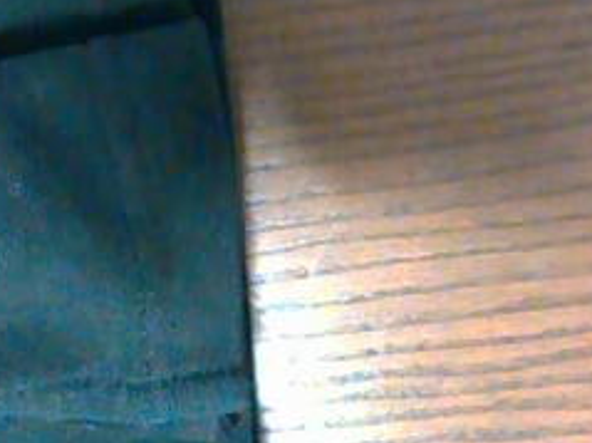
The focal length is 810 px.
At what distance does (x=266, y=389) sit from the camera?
16.1 centimetres

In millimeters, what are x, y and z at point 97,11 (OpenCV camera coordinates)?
(-35, -38, 144)

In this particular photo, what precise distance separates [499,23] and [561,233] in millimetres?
40

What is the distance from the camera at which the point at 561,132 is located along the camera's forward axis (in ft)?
0.514

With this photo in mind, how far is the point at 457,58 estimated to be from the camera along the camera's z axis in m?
0.152

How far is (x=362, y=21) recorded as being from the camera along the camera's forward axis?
0.149 m

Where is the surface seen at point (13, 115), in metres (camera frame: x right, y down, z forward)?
(-0.052, -0.020, 0.143)

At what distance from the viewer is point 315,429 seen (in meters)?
0.163

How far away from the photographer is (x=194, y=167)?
5.90 inches

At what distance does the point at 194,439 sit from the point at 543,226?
77mm

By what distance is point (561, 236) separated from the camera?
16.0 centimetres

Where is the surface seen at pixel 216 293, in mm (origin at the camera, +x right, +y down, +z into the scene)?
(-15, 14, 154)

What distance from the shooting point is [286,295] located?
158mm

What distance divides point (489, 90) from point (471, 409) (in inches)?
2.39

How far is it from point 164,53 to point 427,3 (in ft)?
0.150

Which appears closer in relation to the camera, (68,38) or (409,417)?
(68,38)

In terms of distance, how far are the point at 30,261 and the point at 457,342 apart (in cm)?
8.3

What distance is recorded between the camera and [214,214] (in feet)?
0.498

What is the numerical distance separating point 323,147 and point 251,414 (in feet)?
0.177
